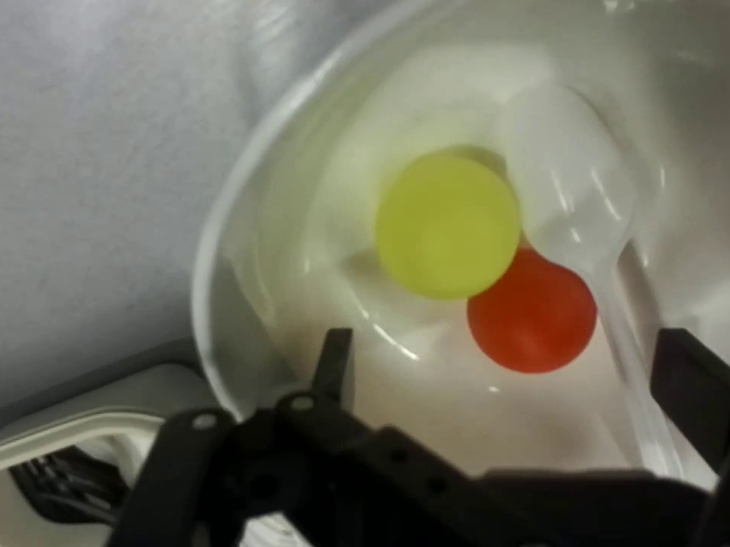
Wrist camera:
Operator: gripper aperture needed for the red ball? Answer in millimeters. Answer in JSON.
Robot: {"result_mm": 37}
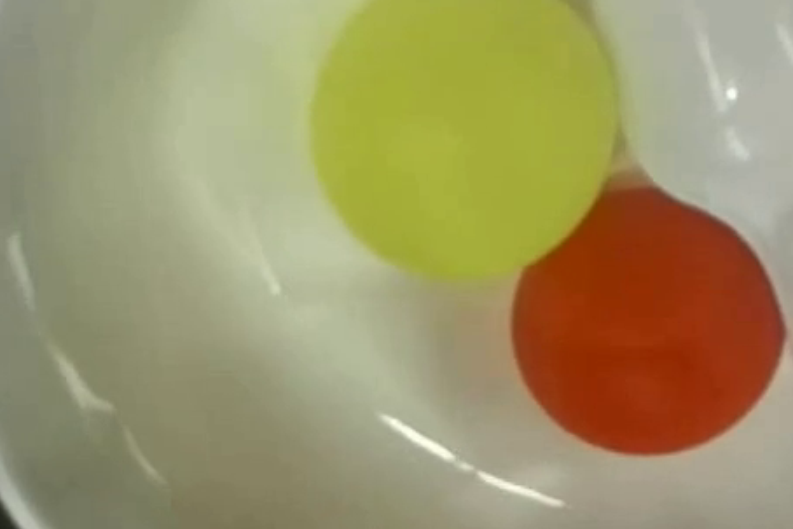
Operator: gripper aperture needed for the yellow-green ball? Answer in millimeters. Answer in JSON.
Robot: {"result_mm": 41}
